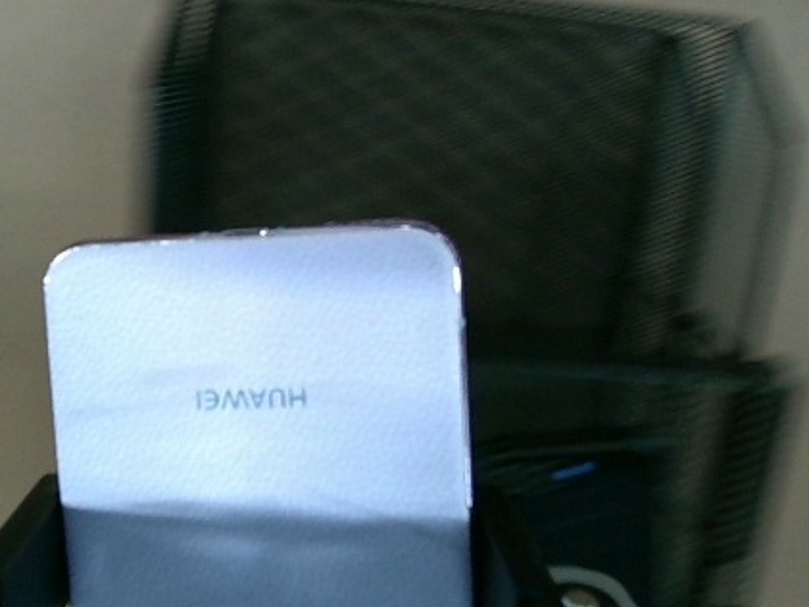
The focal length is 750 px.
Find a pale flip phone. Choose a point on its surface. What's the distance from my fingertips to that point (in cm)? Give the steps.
Where the fingertips would meet: at (280, 506), depth ≈ 16.4 cm
Pale flip phone: at (262, 442), depth ≈ 13.4 cm
Ahead = object depth − fingertip depth = 13.4 − 16.4 = -3.0 cm
Right of the fingertips ≈ -0.1 cm
Down from the fingertips ≈ -2.2 cm
Distance = √(ahead² + right² + down²) = √((-3.0)² + (-0.1)² + (-2.2)²) = 3.7 cm
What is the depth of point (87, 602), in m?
0.138
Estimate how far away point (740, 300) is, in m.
0.422
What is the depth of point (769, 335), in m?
0.427
